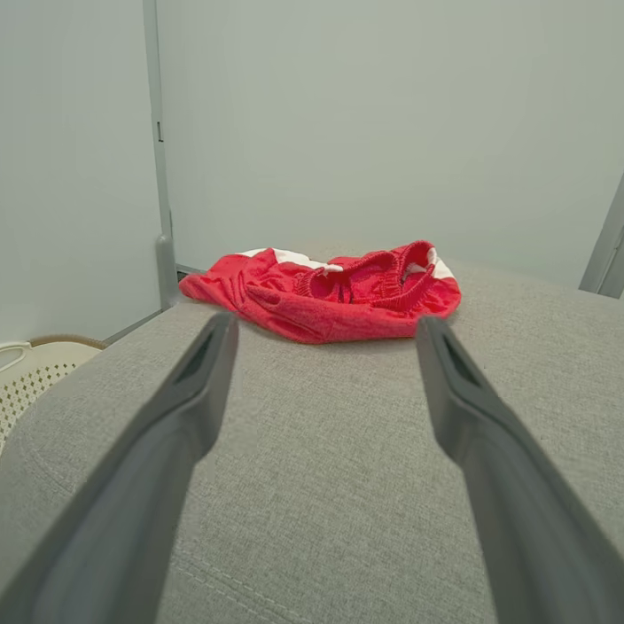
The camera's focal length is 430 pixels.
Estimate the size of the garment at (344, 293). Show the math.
True span ≈ 25.6 cm
Opposite edges: (201, 300), (458, 288)
Span in the image = √((458 − 201)² + (300 − 288)²) = 257 px
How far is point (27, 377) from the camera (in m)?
0.723
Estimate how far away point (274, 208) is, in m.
1.031
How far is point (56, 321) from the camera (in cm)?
76.0
